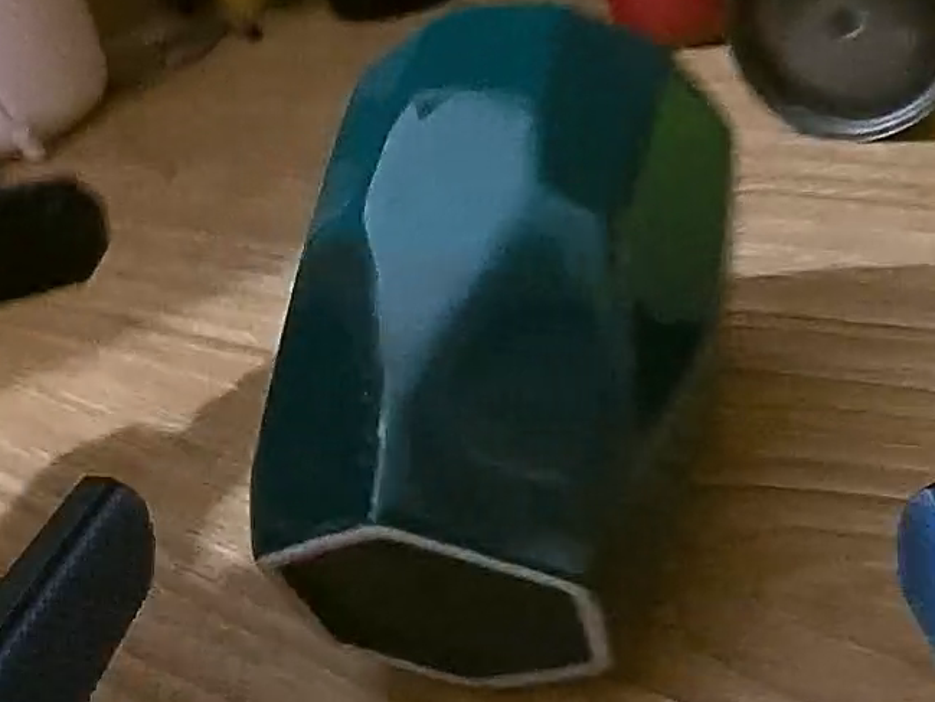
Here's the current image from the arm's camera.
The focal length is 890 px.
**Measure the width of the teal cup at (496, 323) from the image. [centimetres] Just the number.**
5.4

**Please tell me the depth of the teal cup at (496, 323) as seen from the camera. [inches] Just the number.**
4.1

